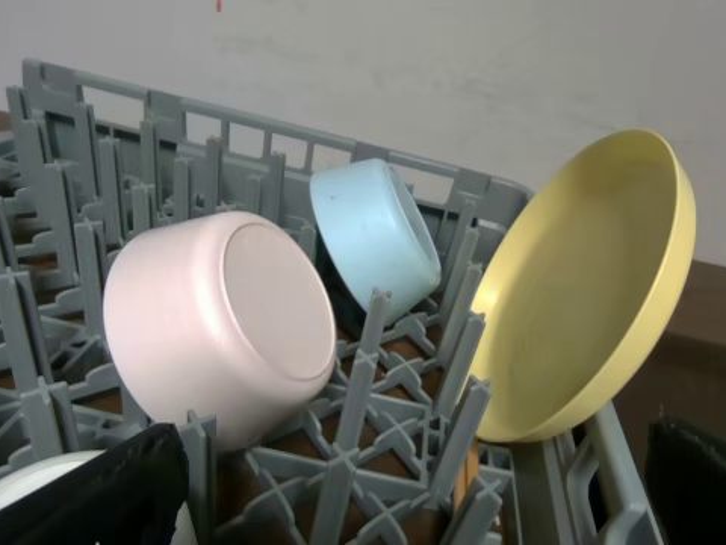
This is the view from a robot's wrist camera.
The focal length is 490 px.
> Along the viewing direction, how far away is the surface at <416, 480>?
10.3 inches
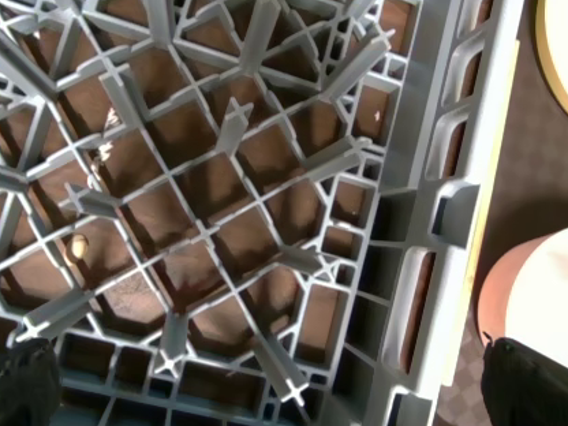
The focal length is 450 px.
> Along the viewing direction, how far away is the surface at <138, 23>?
10.3 inches
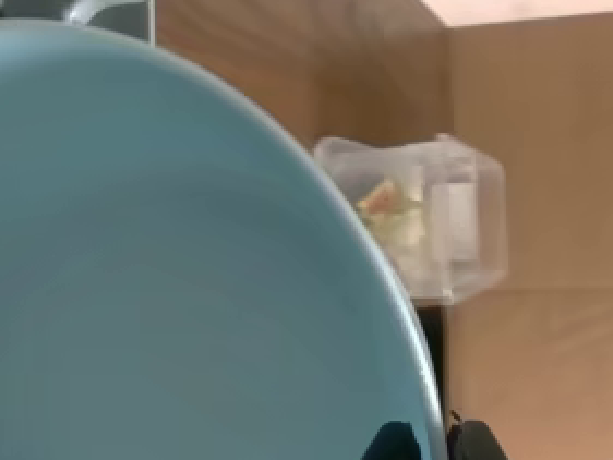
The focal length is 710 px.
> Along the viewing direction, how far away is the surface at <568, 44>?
38.5 inches
